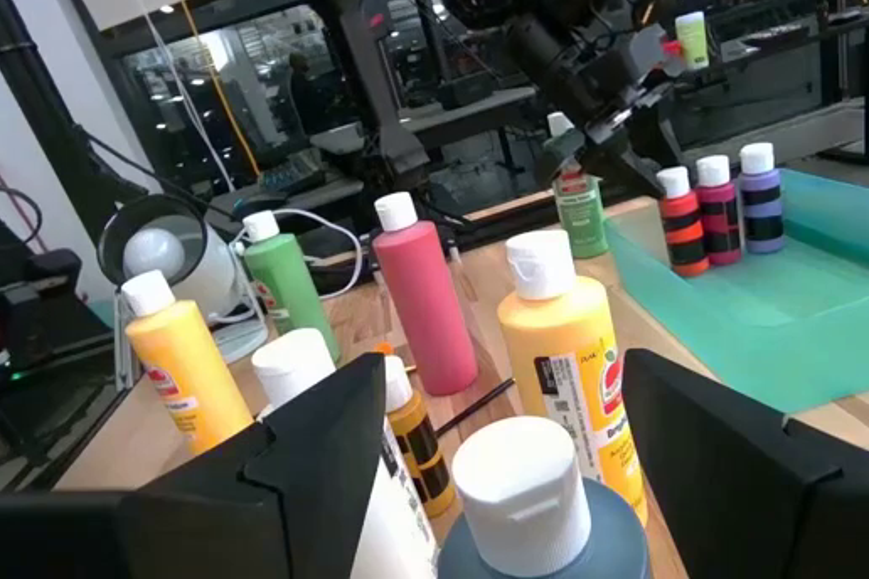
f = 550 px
the on-screen vertical direction for getting the green bottle seen at [273, 258] to the white cap seen at [516, 475] is down
Direction to move the gripper sideways, away from the green bottle seen at [273, 258]: right.
Carrying the green bottle seen at [273, 258] to the white cap seen at [516, 475] means a horizontal move to the right in the frame.
Horizontally in the image, the white cap seen at [516, 475] is, relative to the white-capped orange bottle seen at [187, 371], to the right.
Vertical direction of the white-capped orange bottle seen at [187, 371] from the green bottle seen at [273, 258] in the frame: down
toward the white cap seen at [516, 475], the camera-relative depth direction for the white-capped orange bottle seen at [187, 371]: closer
the white cap seen at [516, 475] is the destination; in depth from the camera, the green bottle seen at [273, 258] goes closer
